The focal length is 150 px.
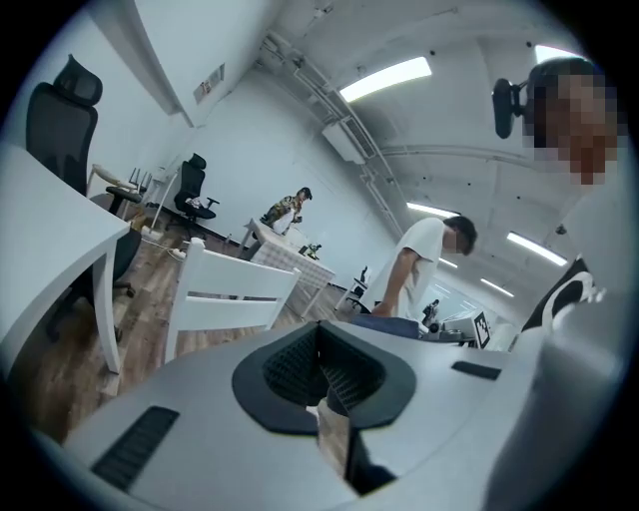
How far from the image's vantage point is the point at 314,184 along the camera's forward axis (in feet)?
9.822

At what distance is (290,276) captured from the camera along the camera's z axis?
50.2 cm

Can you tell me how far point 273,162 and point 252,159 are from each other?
379 mm

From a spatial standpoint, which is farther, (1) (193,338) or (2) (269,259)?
(2) (269,259)

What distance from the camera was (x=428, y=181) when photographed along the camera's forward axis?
9.425 feet

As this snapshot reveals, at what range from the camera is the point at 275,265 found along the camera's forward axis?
1.366 m

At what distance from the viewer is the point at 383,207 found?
3.776m

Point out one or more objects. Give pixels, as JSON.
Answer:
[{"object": "chair", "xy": [225, 298]}]

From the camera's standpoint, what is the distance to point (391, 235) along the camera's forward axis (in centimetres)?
513.9

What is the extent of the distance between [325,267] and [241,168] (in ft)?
7.153

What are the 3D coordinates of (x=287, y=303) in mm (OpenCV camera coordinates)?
(-419, 732, 2007)

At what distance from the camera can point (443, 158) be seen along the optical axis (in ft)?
6.711

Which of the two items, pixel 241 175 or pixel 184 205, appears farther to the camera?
pixel 241 175

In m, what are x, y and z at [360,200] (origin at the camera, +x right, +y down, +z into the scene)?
(1.154, -1.358, 3.783)

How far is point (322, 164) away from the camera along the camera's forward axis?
2911mm

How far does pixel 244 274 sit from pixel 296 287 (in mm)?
2461

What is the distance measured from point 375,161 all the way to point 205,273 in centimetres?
377.6

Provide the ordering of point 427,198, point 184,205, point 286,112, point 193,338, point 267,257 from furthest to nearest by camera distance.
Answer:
point 427,198 > point 286,112 > point 184,205 > point 267,257 > point 193,338
